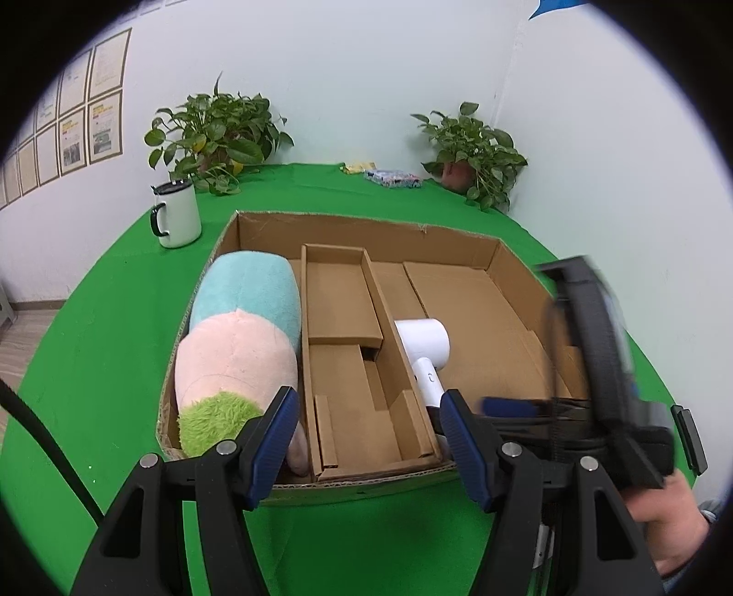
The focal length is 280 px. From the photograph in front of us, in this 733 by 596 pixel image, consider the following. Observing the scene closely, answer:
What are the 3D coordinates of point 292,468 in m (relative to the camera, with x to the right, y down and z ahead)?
(-0.053, 0.106, 0.166)

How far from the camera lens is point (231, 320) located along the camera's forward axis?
169mm

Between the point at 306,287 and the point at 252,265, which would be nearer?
the point at 252,265

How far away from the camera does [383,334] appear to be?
269mm

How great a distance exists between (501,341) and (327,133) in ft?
3.44

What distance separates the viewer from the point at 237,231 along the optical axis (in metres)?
0.38

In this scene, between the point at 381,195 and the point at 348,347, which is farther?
the point at 381,195

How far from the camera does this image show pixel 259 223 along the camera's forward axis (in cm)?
38.2

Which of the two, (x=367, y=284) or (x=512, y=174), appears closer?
(x=367, y=284)

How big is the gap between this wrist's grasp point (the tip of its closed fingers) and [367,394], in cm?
10.1

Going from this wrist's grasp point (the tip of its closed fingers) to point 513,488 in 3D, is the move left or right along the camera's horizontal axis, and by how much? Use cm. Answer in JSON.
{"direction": "right", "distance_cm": 3.8}

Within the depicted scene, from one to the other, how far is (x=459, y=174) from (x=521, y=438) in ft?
3.59

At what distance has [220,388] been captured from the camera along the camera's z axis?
133 mm

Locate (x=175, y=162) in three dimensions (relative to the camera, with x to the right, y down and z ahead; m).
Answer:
(-0.644, -0.507, 0.655)

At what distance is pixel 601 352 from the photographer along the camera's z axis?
0.336 ft

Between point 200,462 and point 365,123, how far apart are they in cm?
122.4

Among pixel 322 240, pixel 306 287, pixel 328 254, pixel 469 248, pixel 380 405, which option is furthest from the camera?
pixel 469 248

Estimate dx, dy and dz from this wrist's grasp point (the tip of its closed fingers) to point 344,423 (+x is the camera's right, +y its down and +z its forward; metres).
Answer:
(-0.019, 0.049, 0.071)

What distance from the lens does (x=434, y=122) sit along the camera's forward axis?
975 mm

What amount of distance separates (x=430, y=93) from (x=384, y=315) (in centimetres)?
114.8

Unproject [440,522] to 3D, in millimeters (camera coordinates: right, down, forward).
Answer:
(61, 178, 185)

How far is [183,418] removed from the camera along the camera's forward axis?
0.400 feet

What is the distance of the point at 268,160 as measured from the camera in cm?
98.8

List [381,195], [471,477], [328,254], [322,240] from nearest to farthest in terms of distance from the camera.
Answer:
1. [471,477]
2. [328,254]
3. [322,240]
4. [381,195]

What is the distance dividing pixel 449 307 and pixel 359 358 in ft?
0.66

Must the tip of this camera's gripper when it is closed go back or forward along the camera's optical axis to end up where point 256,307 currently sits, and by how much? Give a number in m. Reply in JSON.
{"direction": "forward", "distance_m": 0.054}

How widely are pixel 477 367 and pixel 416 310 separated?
117 mm
